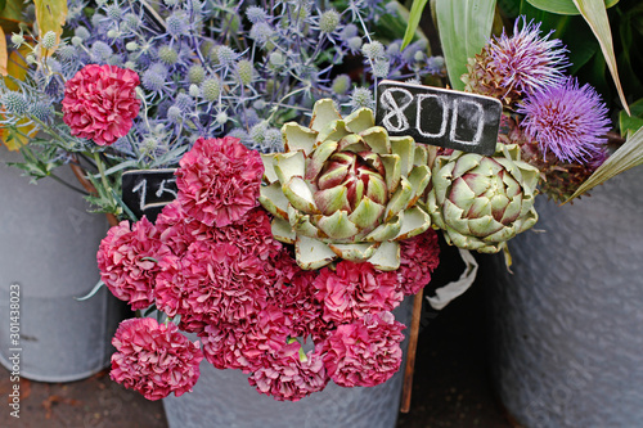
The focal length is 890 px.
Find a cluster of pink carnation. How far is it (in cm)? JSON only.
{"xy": [253, 288], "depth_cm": 63.7}
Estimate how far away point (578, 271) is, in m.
0.835
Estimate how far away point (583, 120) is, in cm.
65.9
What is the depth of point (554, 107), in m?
0.656
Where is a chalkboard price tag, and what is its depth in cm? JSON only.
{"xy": [440, 116], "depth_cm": 64.1}
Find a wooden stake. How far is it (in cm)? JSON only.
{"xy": [412, 352], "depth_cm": 78.6}
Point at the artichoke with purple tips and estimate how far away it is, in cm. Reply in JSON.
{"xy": [345, 189], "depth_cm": 59.4}
